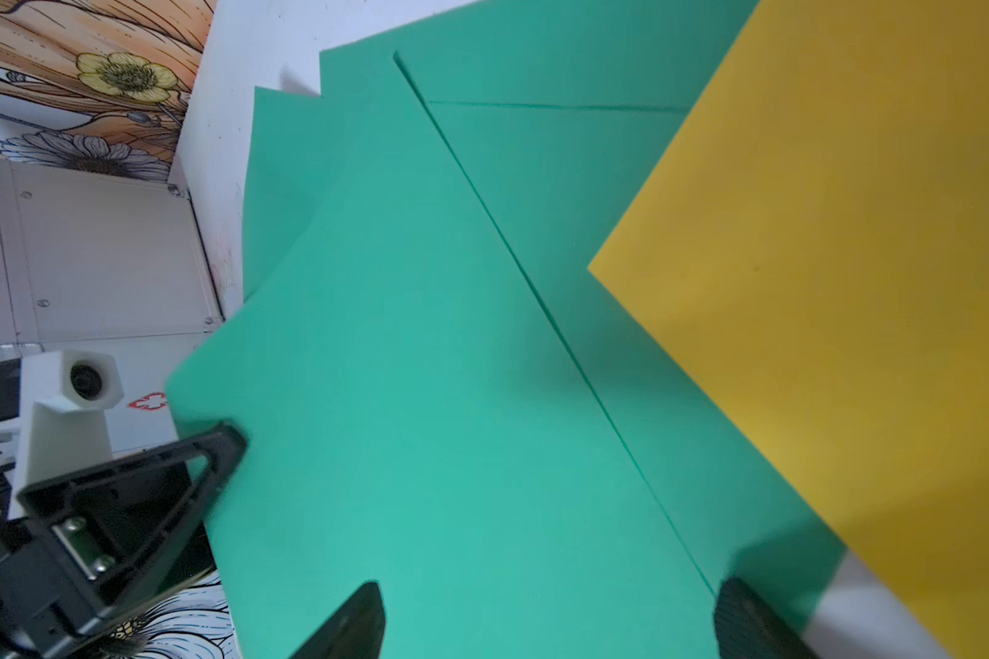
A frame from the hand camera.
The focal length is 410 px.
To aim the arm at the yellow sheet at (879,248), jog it 5.7 centimeters right and 7.2 centimeters up.
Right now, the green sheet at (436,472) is 7.7 centimeters from the gripper tips.
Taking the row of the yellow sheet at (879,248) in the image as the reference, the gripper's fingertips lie below it.
